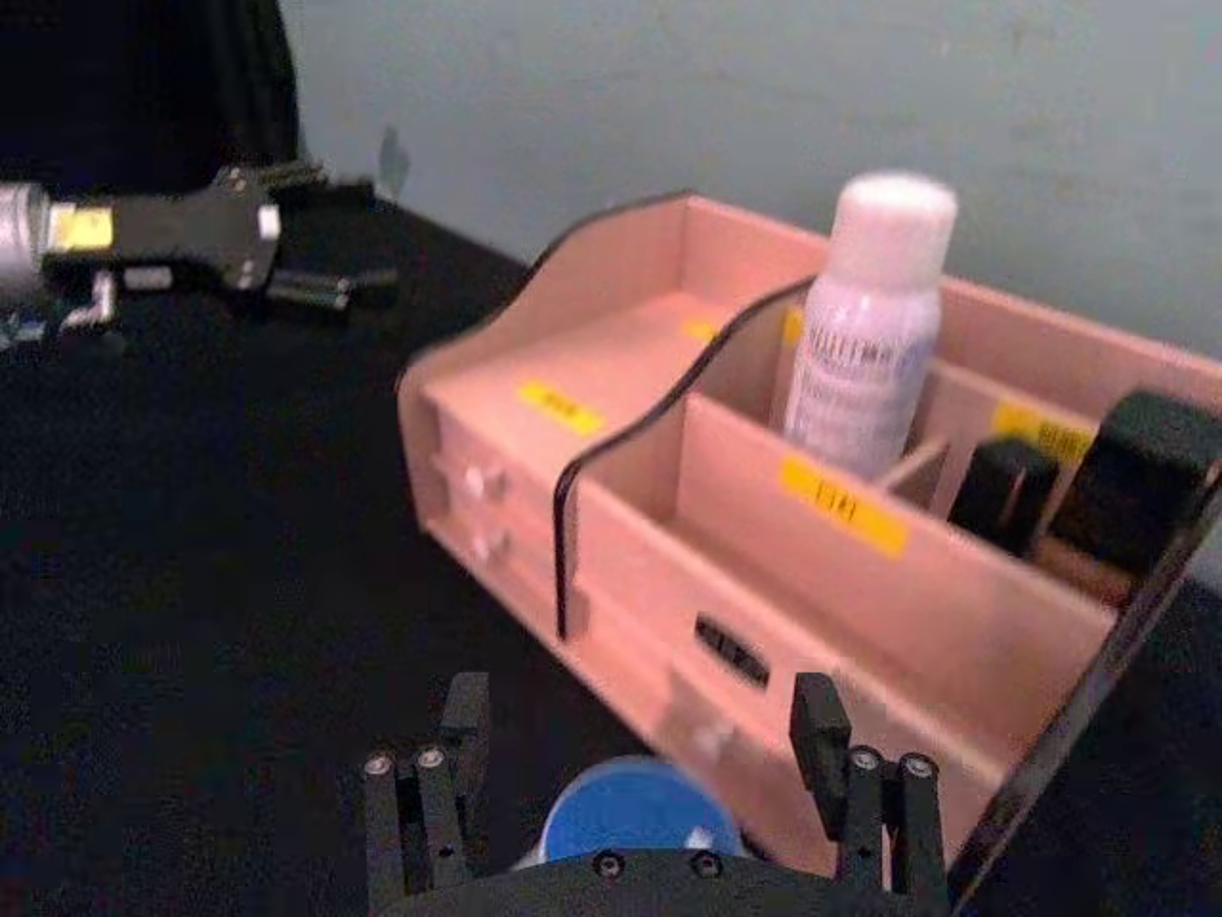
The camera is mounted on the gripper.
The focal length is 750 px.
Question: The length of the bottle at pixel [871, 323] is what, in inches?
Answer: approx. 3.8 in

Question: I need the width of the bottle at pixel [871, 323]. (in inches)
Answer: approx. 1.7 in

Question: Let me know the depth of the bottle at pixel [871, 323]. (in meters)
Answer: approx. 0.236 m

